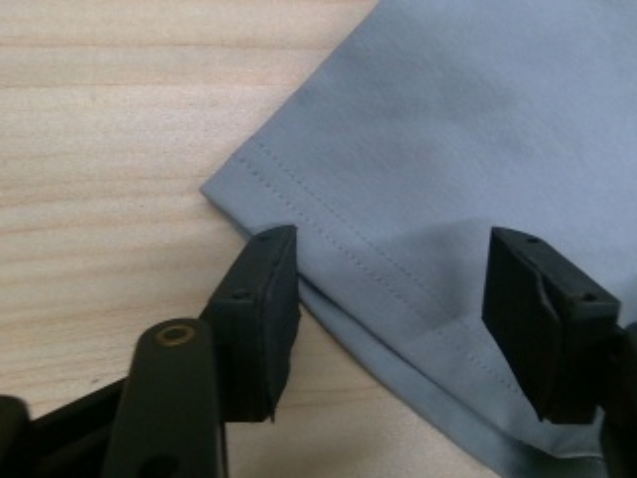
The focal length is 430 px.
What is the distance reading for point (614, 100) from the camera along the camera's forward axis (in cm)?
13.0

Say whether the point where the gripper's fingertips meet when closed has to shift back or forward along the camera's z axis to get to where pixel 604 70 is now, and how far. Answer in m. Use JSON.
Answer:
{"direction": "forward", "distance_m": 0.018}

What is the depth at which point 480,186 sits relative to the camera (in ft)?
0.397

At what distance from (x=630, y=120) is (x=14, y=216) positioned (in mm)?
175

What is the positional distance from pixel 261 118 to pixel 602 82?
0.354 ft

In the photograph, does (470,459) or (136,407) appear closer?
(136,407)

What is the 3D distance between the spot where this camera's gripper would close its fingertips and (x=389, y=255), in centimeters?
0.5

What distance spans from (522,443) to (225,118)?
10.9cm

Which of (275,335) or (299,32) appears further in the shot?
(299,32)

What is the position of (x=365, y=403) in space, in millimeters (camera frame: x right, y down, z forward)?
(12, 42, 110)

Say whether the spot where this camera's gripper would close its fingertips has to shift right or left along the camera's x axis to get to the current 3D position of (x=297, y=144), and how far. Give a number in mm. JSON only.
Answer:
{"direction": "left", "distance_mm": 25}

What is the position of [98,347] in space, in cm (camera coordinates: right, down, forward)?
(-5.1, 2.5, 10.6)

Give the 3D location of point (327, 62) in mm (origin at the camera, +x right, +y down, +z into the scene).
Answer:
(3, -49, 121)

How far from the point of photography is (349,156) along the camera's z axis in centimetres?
11.8

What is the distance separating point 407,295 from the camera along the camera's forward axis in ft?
0.375

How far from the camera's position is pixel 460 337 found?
0.114m

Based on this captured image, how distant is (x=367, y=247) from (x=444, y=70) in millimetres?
58

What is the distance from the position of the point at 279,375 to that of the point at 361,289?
0.134 feet

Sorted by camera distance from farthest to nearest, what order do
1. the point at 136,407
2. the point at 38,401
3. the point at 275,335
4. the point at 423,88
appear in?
the point at 423,88, the point at 38,401, the point at 275,335, the point at 136,407

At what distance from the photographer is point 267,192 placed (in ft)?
0.376

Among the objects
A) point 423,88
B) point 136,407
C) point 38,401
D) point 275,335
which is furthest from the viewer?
point 423,88

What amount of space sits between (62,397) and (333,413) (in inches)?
2.47

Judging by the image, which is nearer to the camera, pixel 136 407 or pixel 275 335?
pixel 136 407

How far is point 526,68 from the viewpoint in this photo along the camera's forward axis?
5.03 inches

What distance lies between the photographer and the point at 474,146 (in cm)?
12.2

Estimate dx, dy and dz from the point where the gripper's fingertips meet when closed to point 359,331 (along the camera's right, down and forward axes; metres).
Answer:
(-0.009, 0.017, 0.000)

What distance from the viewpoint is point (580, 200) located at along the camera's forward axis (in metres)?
0.124
